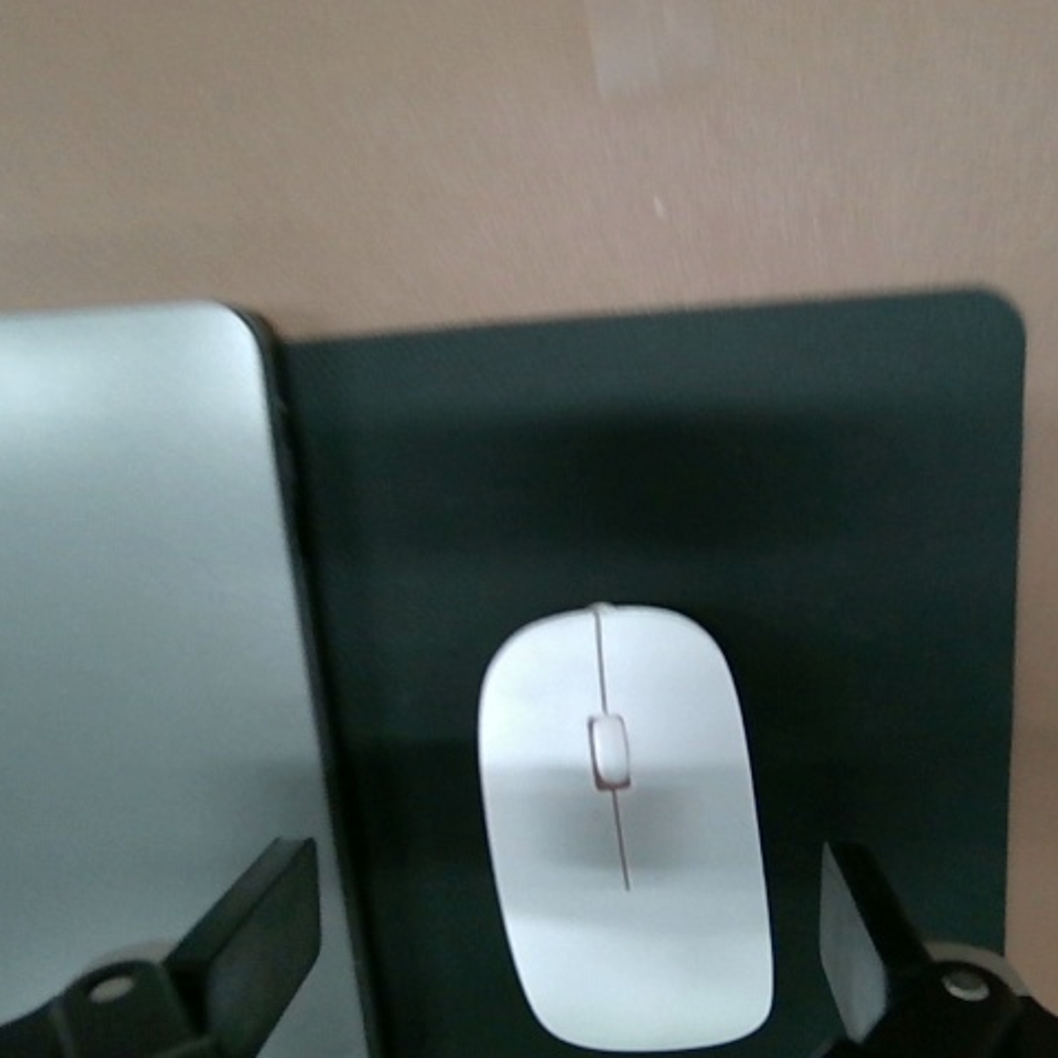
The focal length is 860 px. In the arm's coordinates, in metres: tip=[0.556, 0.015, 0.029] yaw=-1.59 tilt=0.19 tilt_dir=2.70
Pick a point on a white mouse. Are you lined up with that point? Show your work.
White mouse: pixel (620, 825)
Where the gripper would land: (588, 791)
Error right in the image ≈ 0.007 m
Error up in the image ≈ -0.008 m
Image right, in the arm's axes = (cos(yaw), sin(yaw)) = (cos(-1.59), sin(-1.59)) = (-0.019, -1.000)
Image up, in the arm's axes = (-sin(yaw), cos(yaw)) = (1.000, -0.019)
Move = error right × image right + error up × image up = 0.007 × (-0.019, -1.000) + (-0.008) × (1.000, -0.019) = (-0.008, -0.007) m
Target = tip + move = (0.556, 0.015) + (-0.008, -0.007) = (0.548, 0.008) m
Distance to move = √((-0.008)² + (-0.007)²) = 0.011 m
Lined up (within 0.02 m)? 0.011 < 0.02, so yes
